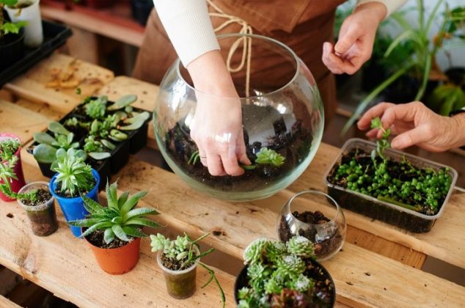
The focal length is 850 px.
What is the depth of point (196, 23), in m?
1.25
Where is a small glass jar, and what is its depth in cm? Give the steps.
Position in the image: (314, 222)
Endpoints: (284, 203), (343, 242)
Apparent span = √((343 - 284)² + (242 - 203)²) = 71 px
True span ≈ 10.7 cm
Depth = focal length × true span / apparent span = 850 × 10.7 / 71 = 128.1 cm
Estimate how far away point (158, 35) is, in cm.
172.3
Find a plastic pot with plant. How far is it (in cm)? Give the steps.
Position in the image: (390, 184)
Endpoints: (333, 165), (446, 202)
Apparent span = √((446 - 333)² + (202 - 165)²) = 119 px
True span ≈ 19.3 cm
Depth = focal length × true span / apparent span = 850 × 19.3 / 119 = 137.9 cm
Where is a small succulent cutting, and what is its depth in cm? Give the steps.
Position in the image: (116, 216)
Endpoints: (68, 222), (158, 213)
Apparent span = √((158 - 68)² + (222 - 213)²) = 90 px
True span ≈ 13.3 cm
Depth = focal length × true span / apparent span = 850 × 13.3 / 90 = 125.6 cm
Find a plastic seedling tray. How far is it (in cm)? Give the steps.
Position in the image: (381, 206)
Endpoints: (327, 172), (443, 210)
Apparent span = √((443 - 327)² + (210 - 172)²) = 122 px
True span ≈ 19.7 cm
Depth = focal length × true span / apparent span = 850 × 19.7 / 122 = 137.3 cm
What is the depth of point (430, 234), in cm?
135.6
